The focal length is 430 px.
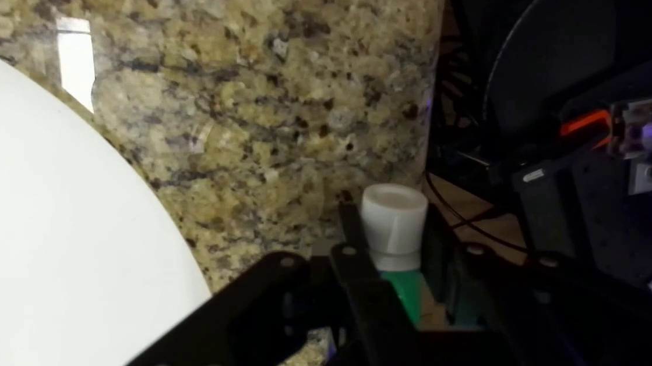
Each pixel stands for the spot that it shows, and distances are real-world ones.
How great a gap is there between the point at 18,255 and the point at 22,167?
0.038m

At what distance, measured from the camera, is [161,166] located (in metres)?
0.178

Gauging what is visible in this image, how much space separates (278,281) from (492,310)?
51 millimetres

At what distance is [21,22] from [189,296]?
129 millimetres

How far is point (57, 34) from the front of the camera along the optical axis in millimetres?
158

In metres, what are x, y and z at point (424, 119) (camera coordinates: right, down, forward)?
(0.045, -0.029, 0.199)

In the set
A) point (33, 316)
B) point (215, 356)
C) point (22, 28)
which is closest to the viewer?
point (215, 356)

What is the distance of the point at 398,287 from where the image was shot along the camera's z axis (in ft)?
0.503

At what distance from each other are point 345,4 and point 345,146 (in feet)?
0.196

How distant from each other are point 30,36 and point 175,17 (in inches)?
2.09

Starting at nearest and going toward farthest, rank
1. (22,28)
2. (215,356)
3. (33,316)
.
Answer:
(215,356) < (22,28) < (33,316)

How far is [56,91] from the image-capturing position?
6.42 inches

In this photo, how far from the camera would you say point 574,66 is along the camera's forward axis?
365 mm

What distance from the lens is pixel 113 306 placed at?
0.190m

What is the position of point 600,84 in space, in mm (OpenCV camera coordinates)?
(227, -82, 362)

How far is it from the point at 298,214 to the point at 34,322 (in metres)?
0.125

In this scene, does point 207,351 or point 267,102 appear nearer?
point 207,351

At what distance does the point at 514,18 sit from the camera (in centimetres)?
34.2

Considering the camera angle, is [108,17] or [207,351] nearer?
[207,351]

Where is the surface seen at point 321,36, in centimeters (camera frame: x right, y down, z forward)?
(-0.2, -6.2, 18.0)

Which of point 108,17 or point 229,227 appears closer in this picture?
point 108,17

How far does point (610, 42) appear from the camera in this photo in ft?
1.195

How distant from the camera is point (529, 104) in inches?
14.69
